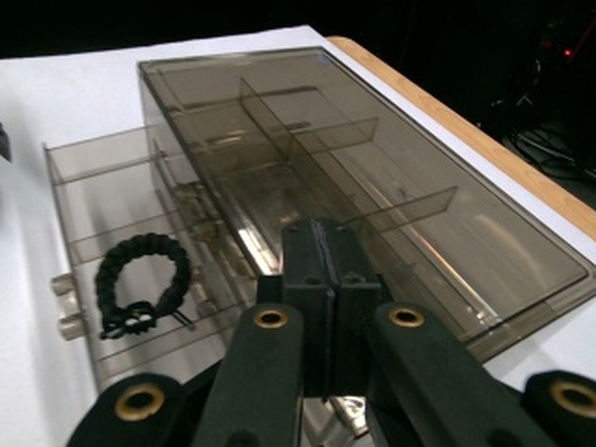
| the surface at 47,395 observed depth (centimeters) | 19.9 |
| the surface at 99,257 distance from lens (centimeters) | 26.2 |
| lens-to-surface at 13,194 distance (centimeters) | 29.0 |
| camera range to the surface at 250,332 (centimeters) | 6.5 |
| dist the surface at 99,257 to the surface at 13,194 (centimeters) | 9.5 |
